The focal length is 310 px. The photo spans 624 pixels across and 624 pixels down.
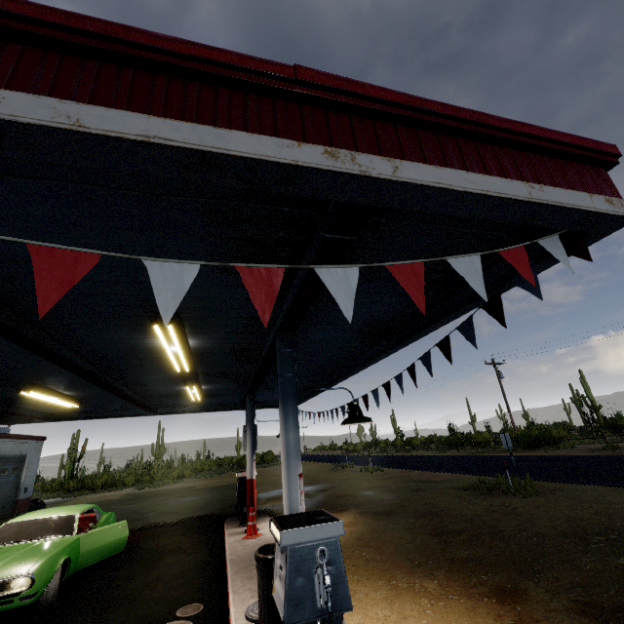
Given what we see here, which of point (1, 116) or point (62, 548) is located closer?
point (1, 116)

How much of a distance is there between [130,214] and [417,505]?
11.7 m

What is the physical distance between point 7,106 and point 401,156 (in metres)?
2.19

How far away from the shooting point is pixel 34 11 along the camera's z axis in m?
1.66

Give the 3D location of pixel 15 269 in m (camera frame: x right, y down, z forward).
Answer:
(-2.93, -0.42, 3.08)

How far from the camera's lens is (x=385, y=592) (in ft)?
17.2

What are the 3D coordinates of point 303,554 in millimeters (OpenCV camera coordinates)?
(-77, 2263, 2914)

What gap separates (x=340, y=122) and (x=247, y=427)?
971 cm

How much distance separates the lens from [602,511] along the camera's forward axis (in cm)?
743

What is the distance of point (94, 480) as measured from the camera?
35469 millimetres

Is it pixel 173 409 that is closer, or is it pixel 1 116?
pixel 1 116

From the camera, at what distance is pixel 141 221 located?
2.61 m

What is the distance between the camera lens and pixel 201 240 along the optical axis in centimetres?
291

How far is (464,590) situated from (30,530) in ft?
29.2

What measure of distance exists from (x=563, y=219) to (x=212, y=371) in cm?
736

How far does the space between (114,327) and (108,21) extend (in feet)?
12.7

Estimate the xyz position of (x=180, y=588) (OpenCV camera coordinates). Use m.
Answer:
(-2.62, 5.53, 6.24)

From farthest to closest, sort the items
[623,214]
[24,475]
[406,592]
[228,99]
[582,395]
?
[582,395], [24,475], [406,592], [623,214], [228,99]

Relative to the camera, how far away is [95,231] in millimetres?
2668

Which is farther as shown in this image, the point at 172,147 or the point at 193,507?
the point at 193,507

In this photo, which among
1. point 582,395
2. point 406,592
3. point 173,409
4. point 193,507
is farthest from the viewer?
point 582,395

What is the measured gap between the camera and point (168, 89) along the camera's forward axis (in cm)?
184

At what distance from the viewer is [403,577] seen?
223 inches
